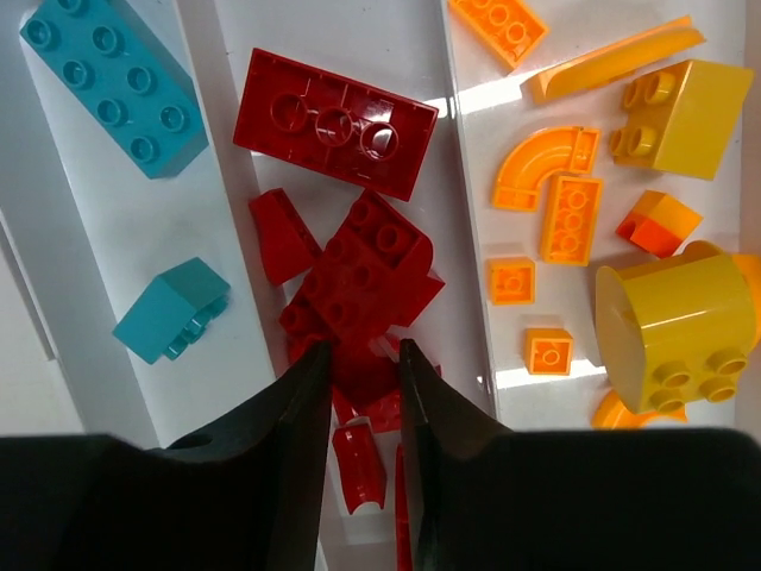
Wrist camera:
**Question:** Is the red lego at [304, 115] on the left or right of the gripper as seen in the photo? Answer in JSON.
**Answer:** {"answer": "left"}

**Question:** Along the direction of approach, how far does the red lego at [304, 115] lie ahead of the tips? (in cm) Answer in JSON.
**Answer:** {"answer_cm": 6.1}

